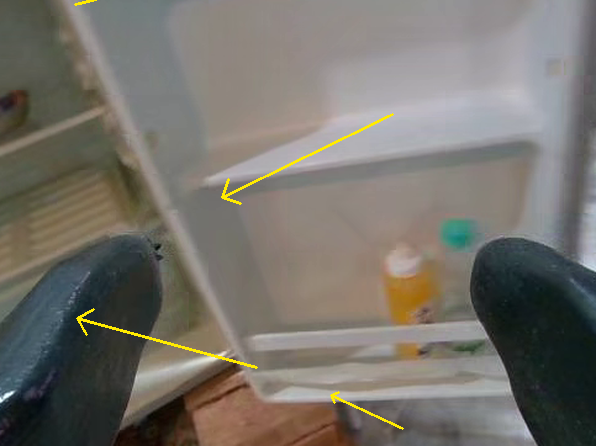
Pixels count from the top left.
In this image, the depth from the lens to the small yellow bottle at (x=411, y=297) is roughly 55 cm.
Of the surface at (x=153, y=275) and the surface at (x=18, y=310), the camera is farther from the surface at (x=153, y=275).
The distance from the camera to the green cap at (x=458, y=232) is 51 cm.
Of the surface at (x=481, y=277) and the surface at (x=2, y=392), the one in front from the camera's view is the surface at (x=2, y=392).
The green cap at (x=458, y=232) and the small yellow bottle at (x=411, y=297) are 9 cm apart.
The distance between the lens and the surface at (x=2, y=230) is 78 cm.
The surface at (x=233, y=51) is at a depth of 46 cm.
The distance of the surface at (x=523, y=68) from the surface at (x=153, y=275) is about 42 cm.
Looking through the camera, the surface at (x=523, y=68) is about 43 cm away.
